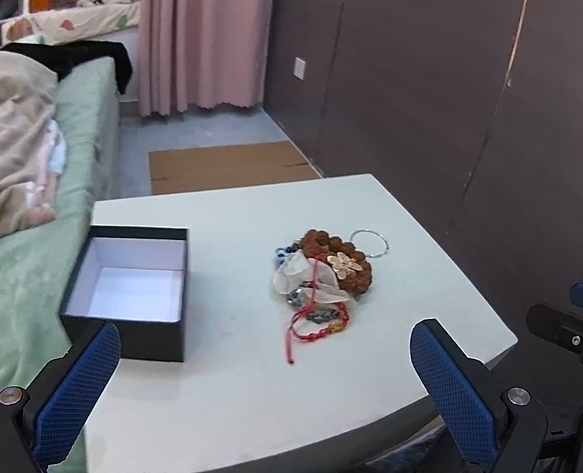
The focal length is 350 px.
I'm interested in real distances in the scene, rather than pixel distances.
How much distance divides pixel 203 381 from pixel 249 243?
0.187 metres

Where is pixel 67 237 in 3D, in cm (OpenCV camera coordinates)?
(-28.1, 0.4, 37.3)

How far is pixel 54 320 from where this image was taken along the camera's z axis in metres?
0.281

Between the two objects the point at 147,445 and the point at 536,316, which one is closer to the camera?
the point at 536,316

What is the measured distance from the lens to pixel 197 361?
0.282 metres

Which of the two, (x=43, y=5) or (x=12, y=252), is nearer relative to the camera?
(x=12, y=252)

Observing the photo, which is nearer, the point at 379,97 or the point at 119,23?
the point at 379,97

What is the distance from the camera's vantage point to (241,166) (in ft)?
4.659

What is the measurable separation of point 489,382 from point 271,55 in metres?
1.925

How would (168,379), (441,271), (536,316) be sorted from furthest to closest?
(441,271), (168,379), (536,316)

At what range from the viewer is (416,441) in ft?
2.078

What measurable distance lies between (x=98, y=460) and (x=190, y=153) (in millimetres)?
1399

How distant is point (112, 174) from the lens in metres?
0.866

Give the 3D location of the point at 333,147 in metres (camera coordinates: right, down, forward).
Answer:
(0.169, -0.346, 1.321)

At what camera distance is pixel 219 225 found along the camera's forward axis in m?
0.428

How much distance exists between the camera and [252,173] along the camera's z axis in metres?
1.387

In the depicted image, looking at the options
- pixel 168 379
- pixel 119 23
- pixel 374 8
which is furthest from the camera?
pixel 119 23

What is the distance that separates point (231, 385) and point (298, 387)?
5.6 centimetres

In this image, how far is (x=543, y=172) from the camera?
562 mm

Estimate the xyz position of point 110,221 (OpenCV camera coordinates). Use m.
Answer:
(-0.231, -0.018, 0.399)

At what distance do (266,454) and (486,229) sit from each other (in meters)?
0.719

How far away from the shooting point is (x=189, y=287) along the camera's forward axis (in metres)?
0.345

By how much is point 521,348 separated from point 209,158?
1337 millimetres
